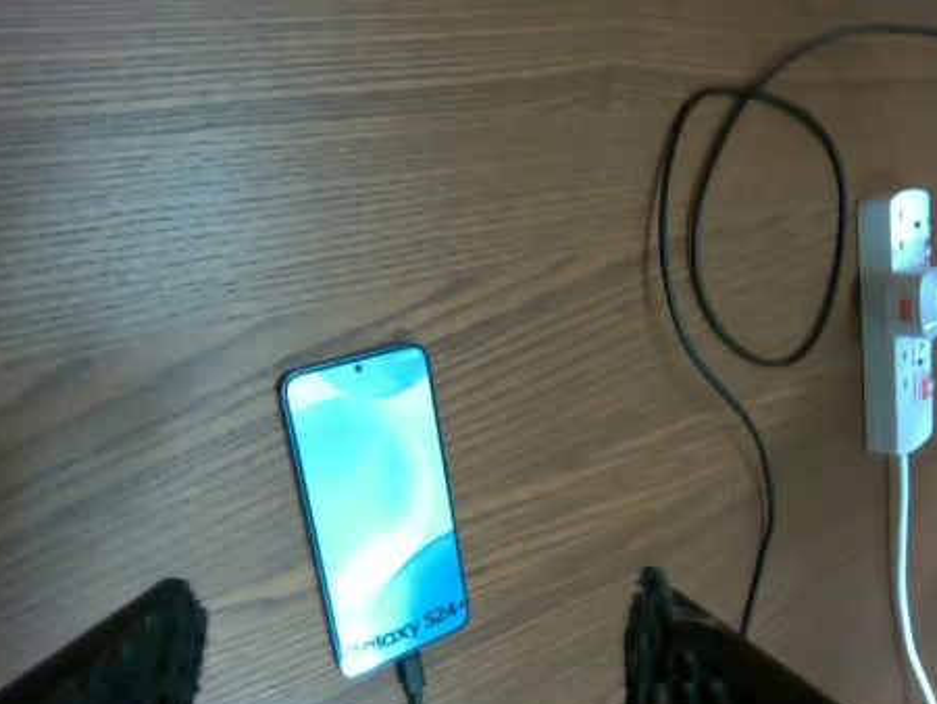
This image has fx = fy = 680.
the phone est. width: 7.5 centimetres.
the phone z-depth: 31.9 centimetres.
